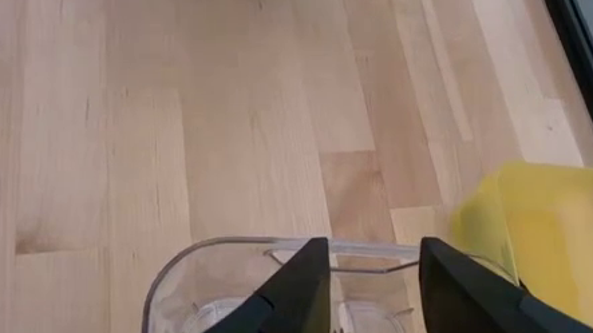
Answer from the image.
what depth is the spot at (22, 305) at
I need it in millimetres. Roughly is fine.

240

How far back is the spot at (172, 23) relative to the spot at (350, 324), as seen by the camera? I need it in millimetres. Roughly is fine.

64

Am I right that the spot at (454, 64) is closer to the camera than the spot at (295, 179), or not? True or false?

false

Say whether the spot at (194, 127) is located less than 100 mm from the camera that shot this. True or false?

false

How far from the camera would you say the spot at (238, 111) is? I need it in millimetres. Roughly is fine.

320

